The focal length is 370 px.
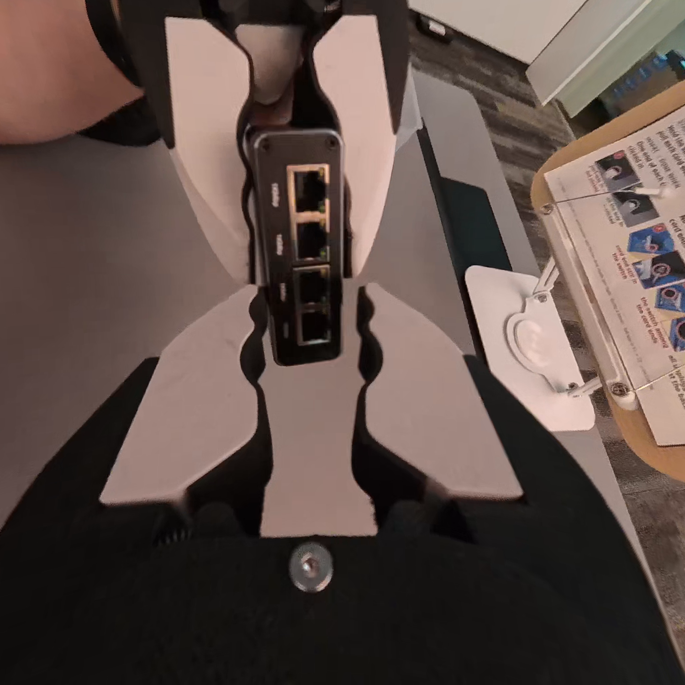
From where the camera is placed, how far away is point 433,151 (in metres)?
0.598

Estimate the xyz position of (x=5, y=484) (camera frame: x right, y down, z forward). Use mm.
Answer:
(-225, 93, 238)

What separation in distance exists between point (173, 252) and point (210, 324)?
282 millimetres

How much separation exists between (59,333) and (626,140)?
1.802ft

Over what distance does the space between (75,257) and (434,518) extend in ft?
1.168

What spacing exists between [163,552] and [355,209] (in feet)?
0.382

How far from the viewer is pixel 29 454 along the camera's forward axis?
9.77 inches

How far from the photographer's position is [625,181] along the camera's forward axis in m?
0.363

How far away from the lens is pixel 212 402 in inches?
3.15

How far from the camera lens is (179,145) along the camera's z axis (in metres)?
0.115

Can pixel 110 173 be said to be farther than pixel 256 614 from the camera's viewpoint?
Yes

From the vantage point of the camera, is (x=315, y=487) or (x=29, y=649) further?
(x=315, y=487)

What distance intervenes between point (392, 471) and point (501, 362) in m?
0.454

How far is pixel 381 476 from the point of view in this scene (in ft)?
0.240

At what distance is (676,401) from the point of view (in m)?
0.318

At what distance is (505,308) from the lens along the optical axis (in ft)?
1.722

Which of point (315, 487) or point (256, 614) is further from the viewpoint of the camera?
point (315, 487)

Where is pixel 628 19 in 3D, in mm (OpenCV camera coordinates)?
(1830, -2091, 2324)

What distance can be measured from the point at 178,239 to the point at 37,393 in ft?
0.580

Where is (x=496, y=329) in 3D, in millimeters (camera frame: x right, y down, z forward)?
(200, -21, 502)

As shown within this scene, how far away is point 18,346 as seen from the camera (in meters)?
0.263
